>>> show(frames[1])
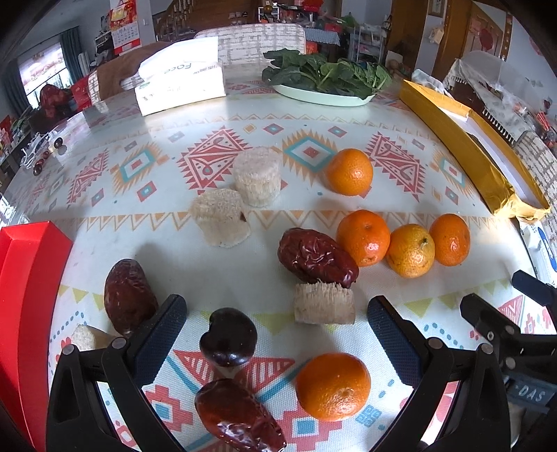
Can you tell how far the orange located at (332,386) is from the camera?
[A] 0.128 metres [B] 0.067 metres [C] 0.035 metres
[B] 0.067 metres
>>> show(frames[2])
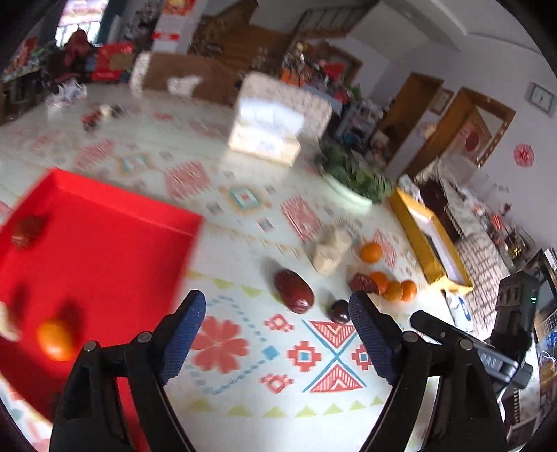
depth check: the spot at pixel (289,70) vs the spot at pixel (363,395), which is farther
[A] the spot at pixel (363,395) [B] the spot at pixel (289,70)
[B] the spot at pixel (289,70)
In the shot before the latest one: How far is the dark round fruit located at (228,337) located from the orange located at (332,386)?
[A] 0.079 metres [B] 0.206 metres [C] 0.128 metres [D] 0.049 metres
[D] 0.049 metres
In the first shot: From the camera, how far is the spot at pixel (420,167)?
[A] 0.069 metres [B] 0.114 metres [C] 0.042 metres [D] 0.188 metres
[D] 0.188 metres
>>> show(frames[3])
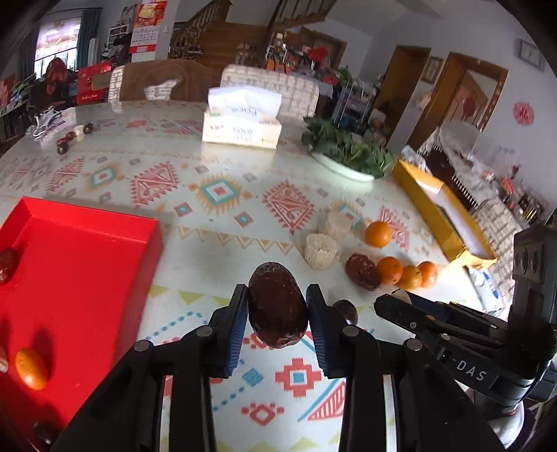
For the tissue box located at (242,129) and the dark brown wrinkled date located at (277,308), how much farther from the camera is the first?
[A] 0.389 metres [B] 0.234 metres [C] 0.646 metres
[B] 0.234 metres
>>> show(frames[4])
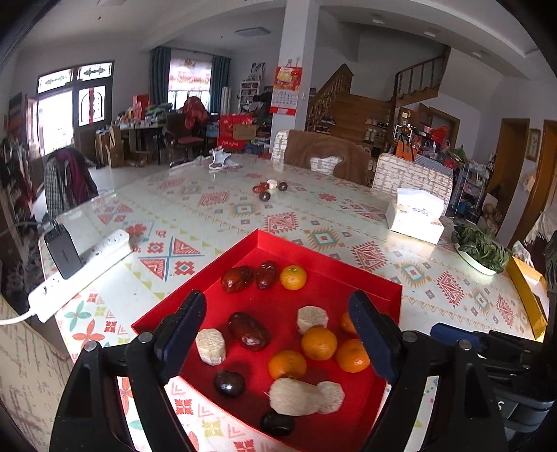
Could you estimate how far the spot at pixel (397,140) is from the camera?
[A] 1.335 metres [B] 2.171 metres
[B] 2.171 metres
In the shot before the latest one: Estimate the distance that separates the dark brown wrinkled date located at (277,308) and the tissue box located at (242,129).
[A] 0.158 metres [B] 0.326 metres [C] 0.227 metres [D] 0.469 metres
[B] 0.326 metres
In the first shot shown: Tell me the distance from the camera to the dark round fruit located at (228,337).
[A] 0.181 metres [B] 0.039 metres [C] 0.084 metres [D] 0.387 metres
[C] 0.084 metres
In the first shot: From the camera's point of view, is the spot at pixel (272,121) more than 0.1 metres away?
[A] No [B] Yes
[B] Yes
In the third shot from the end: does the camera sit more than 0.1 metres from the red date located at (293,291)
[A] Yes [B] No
[A] Yes
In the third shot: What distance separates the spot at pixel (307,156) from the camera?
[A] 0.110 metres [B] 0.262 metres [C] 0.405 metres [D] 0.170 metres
[C] 0.405 metres
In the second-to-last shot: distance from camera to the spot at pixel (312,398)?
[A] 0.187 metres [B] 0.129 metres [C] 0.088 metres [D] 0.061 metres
[B] 0.129 metres
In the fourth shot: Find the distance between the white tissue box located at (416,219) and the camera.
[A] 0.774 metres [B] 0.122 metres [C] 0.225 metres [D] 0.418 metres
[D] 0.418 metres
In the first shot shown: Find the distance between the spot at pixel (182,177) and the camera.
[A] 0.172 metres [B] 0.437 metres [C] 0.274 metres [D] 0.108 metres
[A] 0.172 metres
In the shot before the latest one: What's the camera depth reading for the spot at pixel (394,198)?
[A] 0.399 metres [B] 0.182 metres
[A] 0.399 metres
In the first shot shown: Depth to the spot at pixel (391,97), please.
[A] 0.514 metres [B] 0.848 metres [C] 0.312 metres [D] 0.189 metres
[C] 0.312 metres
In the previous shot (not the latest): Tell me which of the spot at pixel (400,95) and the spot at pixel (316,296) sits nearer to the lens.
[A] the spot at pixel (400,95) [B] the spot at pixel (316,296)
[B] the spot at pixel (316,296)
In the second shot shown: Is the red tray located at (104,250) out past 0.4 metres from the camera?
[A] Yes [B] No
[B] No
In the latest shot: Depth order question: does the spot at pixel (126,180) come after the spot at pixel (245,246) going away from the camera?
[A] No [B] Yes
[B] Yes
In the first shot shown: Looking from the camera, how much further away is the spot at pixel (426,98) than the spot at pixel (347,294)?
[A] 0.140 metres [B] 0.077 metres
[A] 0.140 metres
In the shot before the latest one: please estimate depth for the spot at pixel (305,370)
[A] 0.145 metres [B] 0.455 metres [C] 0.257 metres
[A] 0.145 metres
